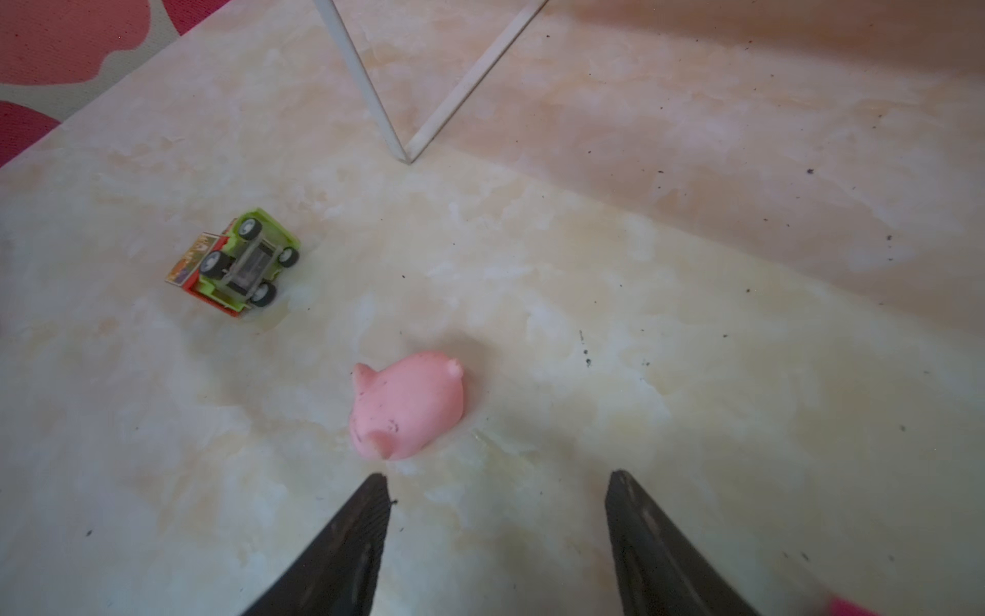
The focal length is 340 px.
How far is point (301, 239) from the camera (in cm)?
20.2
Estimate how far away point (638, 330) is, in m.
0.143
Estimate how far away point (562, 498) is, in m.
0.123
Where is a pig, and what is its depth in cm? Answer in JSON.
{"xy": [407, 408], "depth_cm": 12.5}
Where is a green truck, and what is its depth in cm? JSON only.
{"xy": [237, 264], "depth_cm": 17.0}
